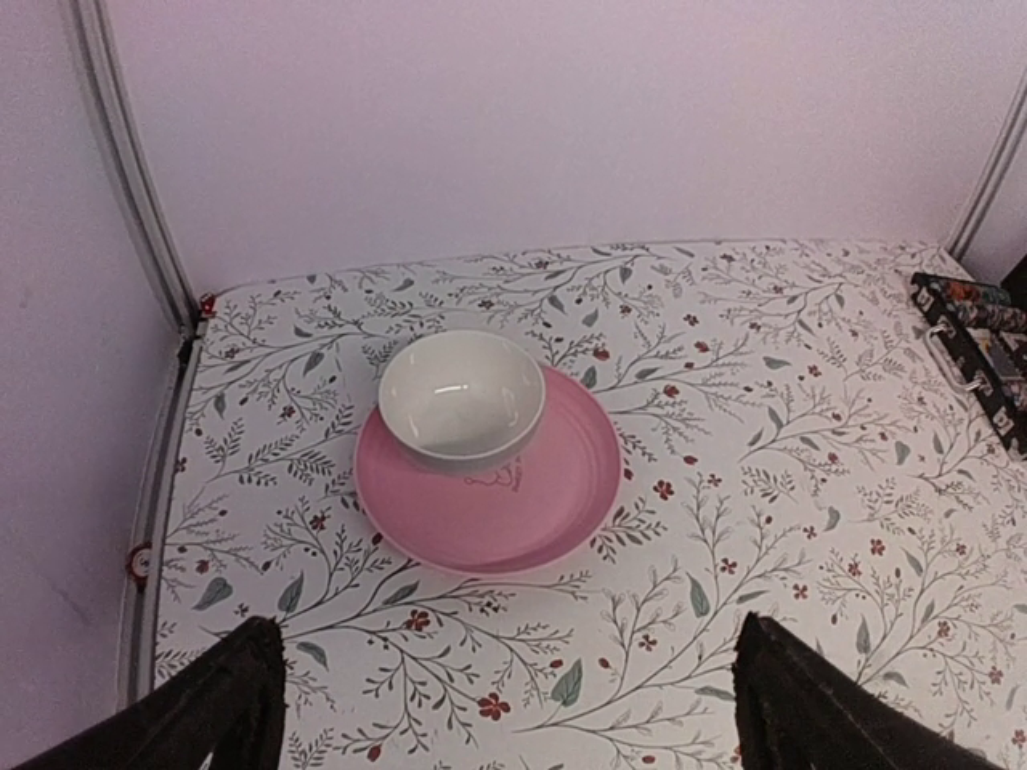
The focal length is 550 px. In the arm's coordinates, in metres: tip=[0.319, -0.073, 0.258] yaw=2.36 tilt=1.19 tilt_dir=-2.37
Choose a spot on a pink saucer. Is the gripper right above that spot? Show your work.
Pink saucer: at (530, 482)
Going straight down, the gripper lands at: (489, 748)
Error right in the picture: about 0.027 m
Error up in the picture: about 0.193 m
Picture right, in the arm's axes = (cos(yaw), sin(yaw)) = (cos(2.36), sin(2.36)) = (-0.710, 0.704)
Picture up, in the arm's axes = (-sin(yaw), cos(yaw)) = (-0.704, -0.710)
Move = error right * picture right + error up * picture up = 0.027 * (-0.710, 0.704) + 0.193 * (-0.704, -0.710) = (-0.155, -0.118) m
New position = tip + move = (0.319, -0.073) + (-0.155, -0.118) = (0.164, -0.191) m
Distance to move = sqrt((-0.155)^2 + (-0.118)^2) = 0.195 m
Lined up (within 0.02 m)? 0.195 >= 0.02, so no
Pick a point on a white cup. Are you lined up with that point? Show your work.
White cup: at (461, 397)
Going straight down, the gripper lands at: (489, 748)
Error right in the picture: about -0.027 m
Error up in the picture: about 0.251 m
Picture right, in the arm's axes = (cos(yaw), sin(yaw)) = (cos(2.36), sin(2.36)) = (-0.710, 0.704)
Picture up, in the arm's axes = (-sin(yaw), cos(yaw)) = (-0.704, -0.710)
Move = error right * picture right + error up * picture up = -0.027 * (-0.710, 0.704) + 0.251 * (-0.704, -0.710) = (-0.158, -0.197) m
New position = tip + move = (0.319, -0.073) + (-0.158, -0.197) = (0.161, -0.270) m
Distance to move = sqrt((-0.158)^2 + (-0.197)^2) = 0.253 m
Lined up (within 0.02 m)? 0.253 >= 0.02, so no
